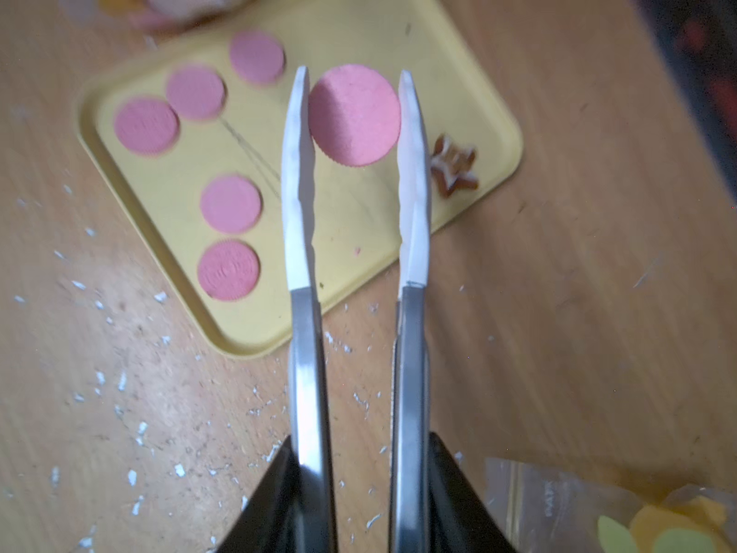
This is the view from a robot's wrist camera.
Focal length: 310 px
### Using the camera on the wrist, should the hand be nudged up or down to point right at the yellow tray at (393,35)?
Camera frame says up.

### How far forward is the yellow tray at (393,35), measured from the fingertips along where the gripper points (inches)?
Looks like 11.0 in.

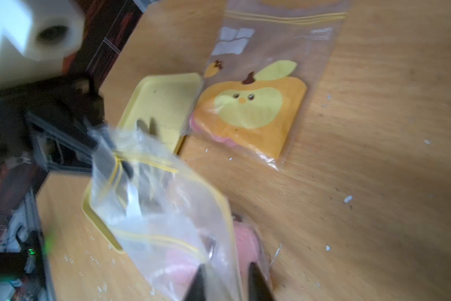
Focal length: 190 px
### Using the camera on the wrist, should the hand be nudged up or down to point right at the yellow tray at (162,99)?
Camera frame says up.

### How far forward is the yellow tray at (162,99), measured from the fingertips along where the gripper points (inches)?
Looks like 13.3 in.

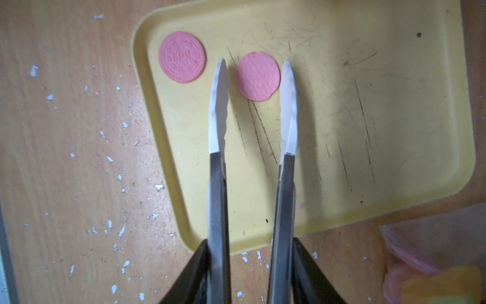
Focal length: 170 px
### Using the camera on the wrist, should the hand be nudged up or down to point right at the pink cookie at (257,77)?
Camera frame says up.

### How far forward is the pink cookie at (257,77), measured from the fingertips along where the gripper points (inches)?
Looks like 4.5 in.

